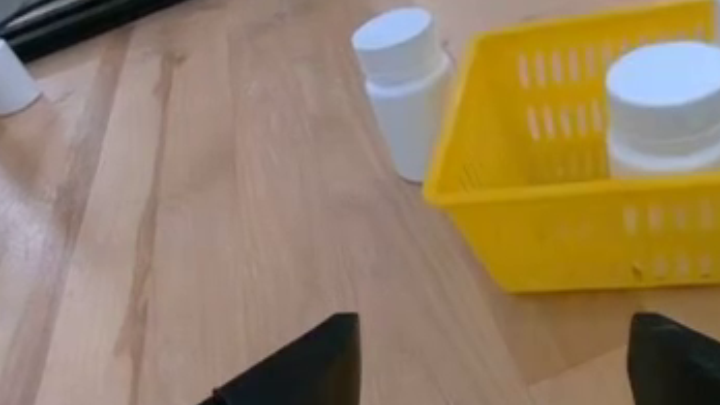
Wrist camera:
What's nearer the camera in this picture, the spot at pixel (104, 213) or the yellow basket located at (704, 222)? yellow basket located at (704, 222)
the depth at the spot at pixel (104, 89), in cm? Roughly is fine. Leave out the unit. 56
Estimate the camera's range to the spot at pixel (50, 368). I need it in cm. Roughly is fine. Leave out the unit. 31
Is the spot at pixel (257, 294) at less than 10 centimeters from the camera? No.
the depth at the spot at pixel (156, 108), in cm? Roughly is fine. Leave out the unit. 50
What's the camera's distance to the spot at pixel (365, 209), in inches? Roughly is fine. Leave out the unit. 12
